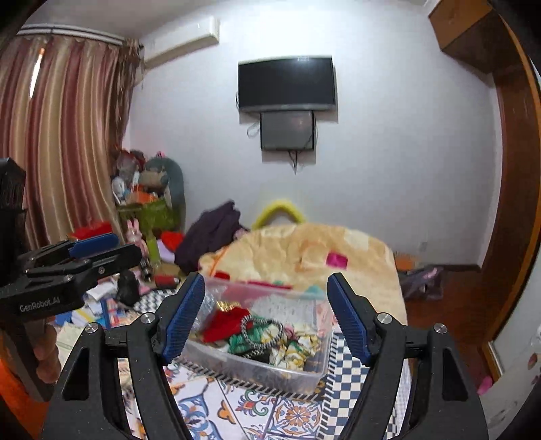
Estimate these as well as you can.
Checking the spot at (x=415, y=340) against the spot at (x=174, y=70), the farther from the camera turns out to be the spot at (x=174, y=70).
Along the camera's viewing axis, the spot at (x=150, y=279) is 0.93 meters out.
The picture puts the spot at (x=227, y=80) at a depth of 1.43 meters.
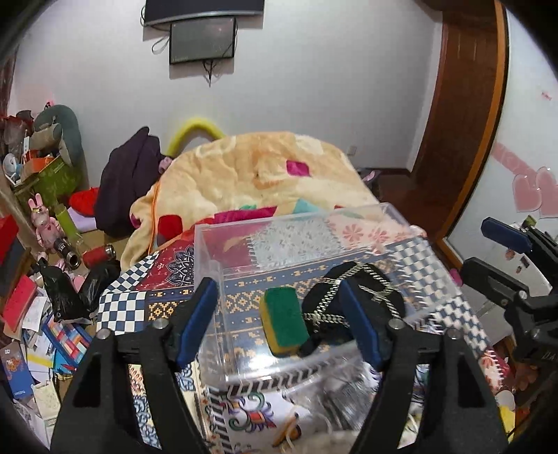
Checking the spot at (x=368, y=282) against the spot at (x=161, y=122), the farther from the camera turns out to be the spot at (x=161, y=122).
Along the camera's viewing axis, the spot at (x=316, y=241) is 0.28 meters out.
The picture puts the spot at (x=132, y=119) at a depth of 1.05 meters.
